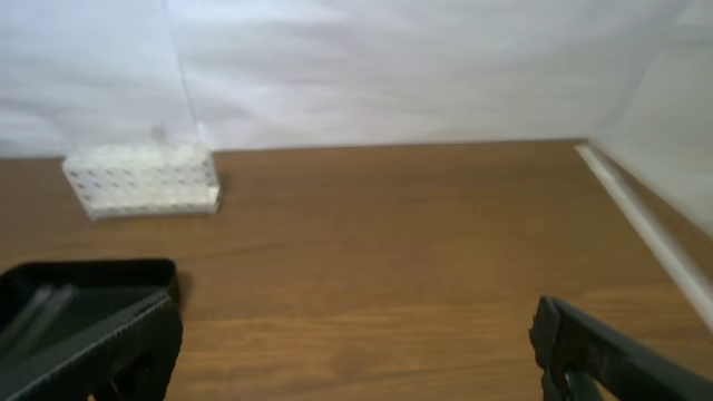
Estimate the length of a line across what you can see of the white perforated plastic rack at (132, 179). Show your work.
Physical span ~ 10.1 cm
Opposite edges: (139, 144), (143, 214)
Span in the image = sqrt((143 - 139)**2 + (214 - 144)**2) = 70 px
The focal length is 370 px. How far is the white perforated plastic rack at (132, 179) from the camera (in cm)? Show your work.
Distance = focal length * physical span / span in the image = 370 * 10.1 / 70 = 53.4 cm
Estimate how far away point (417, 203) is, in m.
0.557
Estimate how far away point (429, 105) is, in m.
0.665
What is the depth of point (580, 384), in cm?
8.2
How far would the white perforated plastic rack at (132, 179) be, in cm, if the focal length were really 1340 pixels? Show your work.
Distance = focal length * physical span / span in the image = 1340 * 10.1 / 70 = 193.3 cm
